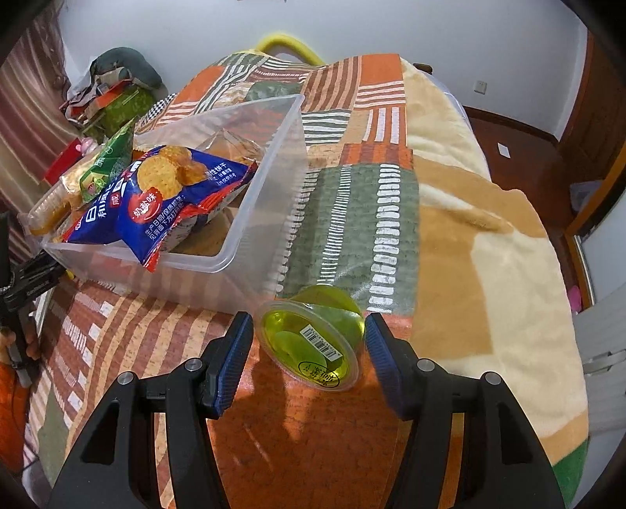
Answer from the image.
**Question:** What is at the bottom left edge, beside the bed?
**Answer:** A person's hand and orange sleeve

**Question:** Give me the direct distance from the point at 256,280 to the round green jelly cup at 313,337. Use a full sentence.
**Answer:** The vector from the point at 256,280 to the round green jelly cup at 313,337 has a length of 4.1 centimetres.

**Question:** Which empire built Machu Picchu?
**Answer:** The Inca Empire built Machu Picchu.

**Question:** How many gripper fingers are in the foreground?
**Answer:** There are two gripper fingers in the foreground.

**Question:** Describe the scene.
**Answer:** A gripper with blue-tipped fingers reaches over a bed with a patterned cover in orange, green and cream. A clear plastic bin of packaged snacks sits on the bed, with a small green cup in front of it. Behind the bed are a pale wall and a dark reddish floor.

